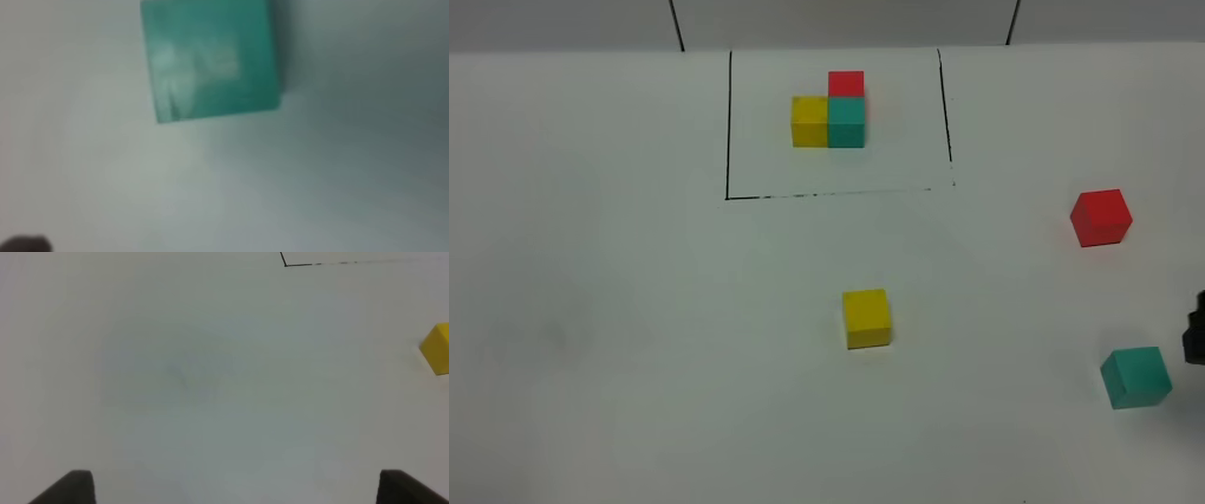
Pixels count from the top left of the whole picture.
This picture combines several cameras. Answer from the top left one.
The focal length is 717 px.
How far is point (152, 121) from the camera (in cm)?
26.0
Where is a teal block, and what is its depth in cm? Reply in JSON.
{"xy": [213, 54], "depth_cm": 22.7}
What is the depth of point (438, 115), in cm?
25.6
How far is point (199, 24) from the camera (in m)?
0.228
